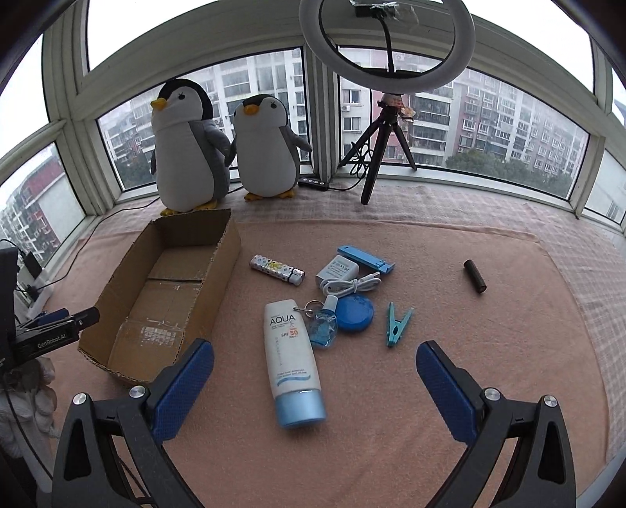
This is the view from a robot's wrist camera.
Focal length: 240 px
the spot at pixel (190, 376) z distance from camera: 83 millimeters
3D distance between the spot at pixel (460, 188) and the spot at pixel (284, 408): 596 millimeters
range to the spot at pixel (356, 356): 243 millimeters
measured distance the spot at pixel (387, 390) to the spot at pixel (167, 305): 301 millimeters
